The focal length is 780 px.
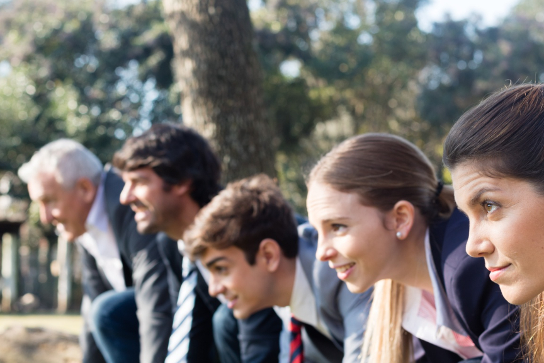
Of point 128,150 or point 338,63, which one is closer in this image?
point 128,150

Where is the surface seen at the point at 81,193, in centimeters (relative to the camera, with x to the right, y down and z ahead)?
(-100, 6, 409)

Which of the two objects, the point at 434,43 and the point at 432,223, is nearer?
the point at 432,223

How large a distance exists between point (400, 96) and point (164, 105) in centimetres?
600

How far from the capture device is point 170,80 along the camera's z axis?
15613mm

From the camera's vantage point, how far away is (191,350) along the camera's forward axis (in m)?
3.60

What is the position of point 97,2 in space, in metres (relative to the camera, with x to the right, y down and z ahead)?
(-3.65, -3.74, 16.37)

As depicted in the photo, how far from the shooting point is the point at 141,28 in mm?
15918

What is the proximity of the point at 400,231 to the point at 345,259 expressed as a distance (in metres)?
0.20

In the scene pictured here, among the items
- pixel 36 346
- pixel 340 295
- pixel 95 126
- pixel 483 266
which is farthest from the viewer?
pixel 95 126

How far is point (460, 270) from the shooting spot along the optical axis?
89.7 inches

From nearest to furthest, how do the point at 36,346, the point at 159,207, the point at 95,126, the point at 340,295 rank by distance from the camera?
the point at 340,295 → the point at 159,207 → the point at 36,346 → the point at 95,126

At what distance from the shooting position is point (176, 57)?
525cm

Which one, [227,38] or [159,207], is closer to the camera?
[159,207]

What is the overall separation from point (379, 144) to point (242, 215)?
0.72 metres

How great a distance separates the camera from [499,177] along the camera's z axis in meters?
1.70

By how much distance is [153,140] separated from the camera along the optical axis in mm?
3761

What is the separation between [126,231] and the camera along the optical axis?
3952 mm

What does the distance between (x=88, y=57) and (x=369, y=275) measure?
14.4m

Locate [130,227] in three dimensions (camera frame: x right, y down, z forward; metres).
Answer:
(-0.72, 0.23, 3.93)

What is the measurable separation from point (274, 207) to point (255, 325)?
53 cm

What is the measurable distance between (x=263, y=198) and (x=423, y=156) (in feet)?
2.53

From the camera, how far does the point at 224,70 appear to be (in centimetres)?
511
